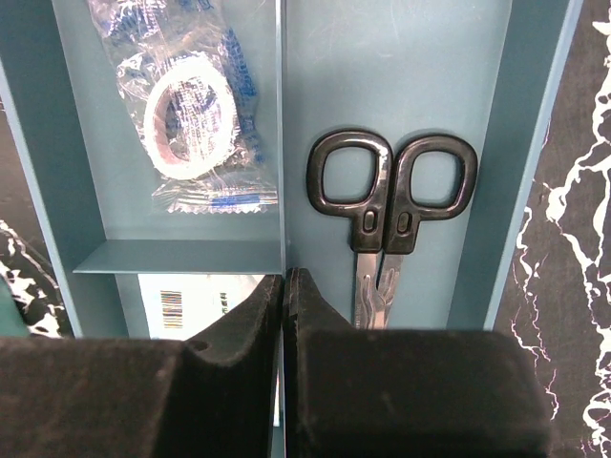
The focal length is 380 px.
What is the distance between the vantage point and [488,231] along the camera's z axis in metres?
0.13

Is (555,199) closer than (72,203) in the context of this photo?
No

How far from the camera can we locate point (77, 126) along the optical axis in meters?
0.13

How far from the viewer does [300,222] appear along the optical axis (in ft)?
0.49

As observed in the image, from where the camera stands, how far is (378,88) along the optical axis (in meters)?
0.13

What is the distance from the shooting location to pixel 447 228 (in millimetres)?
151

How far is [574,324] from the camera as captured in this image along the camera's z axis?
250 mm

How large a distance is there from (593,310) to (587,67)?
0.502ft

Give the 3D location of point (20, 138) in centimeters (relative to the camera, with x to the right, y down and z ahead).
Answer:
(-8.2, -2.7, 10.6)

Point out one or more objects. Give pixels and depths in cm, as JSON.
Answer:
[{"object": "white barcode box", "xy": [191, 301], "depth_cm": 15.9}, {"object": "bagged tape roll", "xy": [191, 114], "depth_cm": 12.7}]

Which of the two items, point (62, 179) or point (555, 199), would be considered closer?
point (62, 179)

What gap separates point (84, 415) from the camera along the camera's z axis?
1.15 inches

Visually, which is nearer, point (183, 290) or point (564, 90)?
point (183, 290)

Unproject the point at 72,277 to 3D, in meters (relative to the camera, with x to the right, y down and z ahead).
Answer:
(-0.081, 0.015, 0.129)

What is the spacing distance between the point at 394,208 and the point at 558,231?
0.15 m

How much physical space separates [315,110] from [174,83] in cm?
4.9

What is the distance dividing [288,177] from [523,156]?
0.256ft

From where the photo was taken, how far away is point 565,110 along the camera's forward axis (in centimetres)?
20.6
